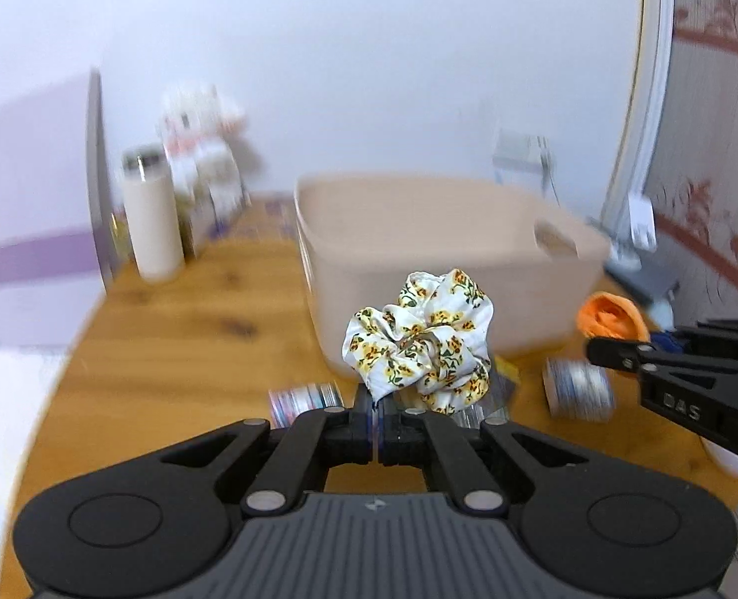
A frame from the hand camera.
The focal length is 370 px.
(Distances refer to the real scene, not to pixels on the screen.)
Operator: distance the spot at [165, 315] and the spot at [474, 19]
Robot: Somewhere around 28.9in.
Operator: Guess how far the spot at [619, 390] is from the lens.
Robot: 12.5in from the camera.
Operator: Straight-line distance, the spot at [467, 335] to the spot at [225, 80]?
Robot: roughly 25.4in
Operator: Measure how far the spot at [321, 201] and the spot at [619, 390] are from each other.
Robot: approx 15.3in
Operator: Compute the depth of the spot at [321, 201] in camera coordinates.
Robot: Roughly 15.9in.
Operator: What's the depth to the spot at [564, 348]?
Robot: Close to 14.6in.
Operator: What distance is the spot at [474, 19] from the camera at?
Robot: Depth: 21.6in.
